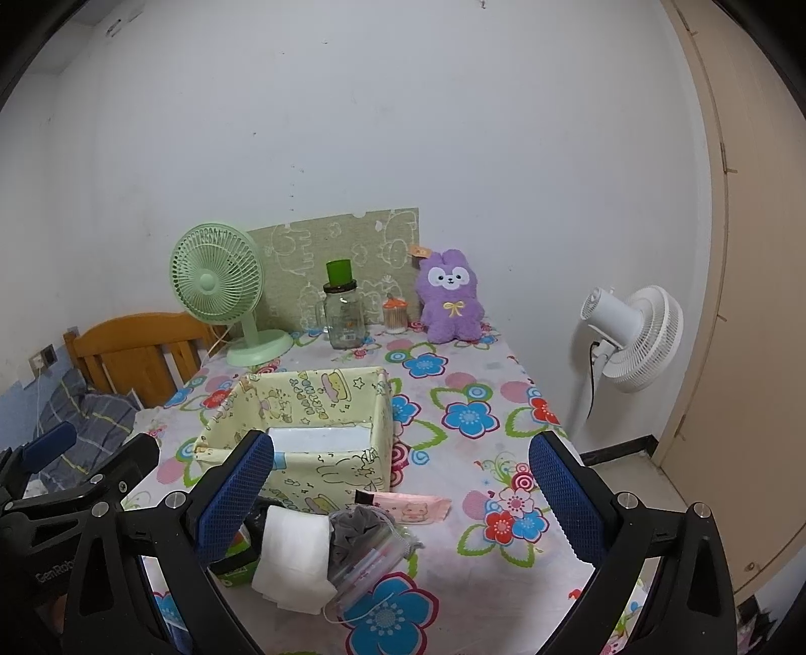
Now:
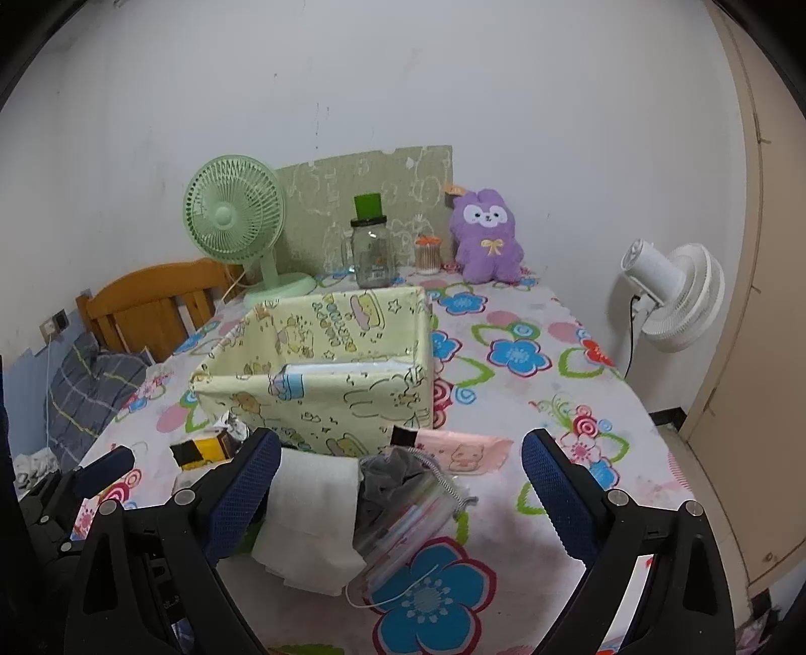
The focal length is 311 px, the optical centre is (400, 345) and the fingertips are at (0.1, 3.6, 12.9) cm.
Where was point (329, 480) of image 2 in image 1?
[308, 527]
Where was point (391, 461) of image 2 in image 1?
[354, 516]
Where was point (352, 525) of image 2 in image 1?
[326, 562]
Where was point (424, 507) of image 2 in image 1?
[381, 550]
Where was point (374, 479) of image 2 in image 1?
[341, 530]
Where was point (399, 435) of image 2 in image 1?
[360, 496]
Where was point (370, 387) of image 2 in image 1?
[336, 463]
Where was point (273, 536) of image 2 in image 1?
[267, 570]
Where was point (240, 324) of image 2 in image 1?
[228, 395]
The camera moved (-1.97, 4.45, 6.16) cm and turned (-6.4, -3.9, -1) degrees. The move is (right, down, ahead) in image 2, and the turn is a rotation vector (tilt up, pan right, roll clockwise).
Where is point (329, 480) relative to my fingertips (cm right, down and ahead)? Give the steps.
Match in image 1: (308, 527)
Lens distortion: too large to triangulate
Depth ≈ 17.2 cm
Right of the camera ≈ -4.3 cm
Down from the camera ≈ 8.2 cm
Offset = (right, down, depth) - fingertips = (-4.3, 8.2, 17.2) - (0.1, 3.6, 12.9) = (-4.4, 4.6, 4.3) cm
Is that point where the fingertips would close? no
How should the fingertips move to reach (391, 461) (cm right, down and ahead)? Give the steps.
Match in image 1: (354, 516)
Lens distortion: too large to triangulate
Depth ≈ 19.5 cm
Right of the camera ≈ -0.6 cm
Down from the camera ≈ 7.6 cm
Offset = (right, down, depth) - fingertips = (-0.6, 7.6, 19.5) - (0.1, 3.6, 12.9) = (-0.7, 4.0, 6.6) cm
Is that point where the fingertips would close? no
